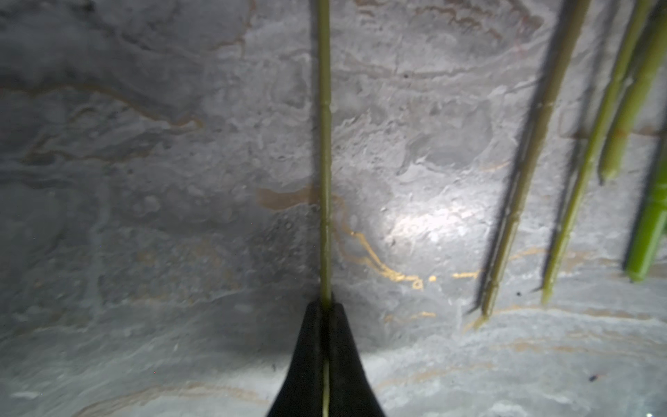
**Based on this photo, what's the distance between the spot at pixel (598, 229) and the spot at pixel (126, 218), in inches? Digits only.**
7.2

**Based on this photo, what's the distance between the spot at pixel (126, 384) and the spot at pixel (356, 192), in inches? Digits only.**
5.1

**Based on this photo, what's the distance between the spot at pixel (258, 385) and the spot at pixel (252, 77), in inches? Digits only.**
4.7

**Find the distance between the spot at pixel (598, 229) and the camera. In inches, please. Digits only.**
3.6

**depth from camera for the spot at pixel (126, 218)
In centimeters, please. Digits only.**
8.8

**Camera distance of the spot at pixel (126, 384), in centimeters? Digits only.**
10.4

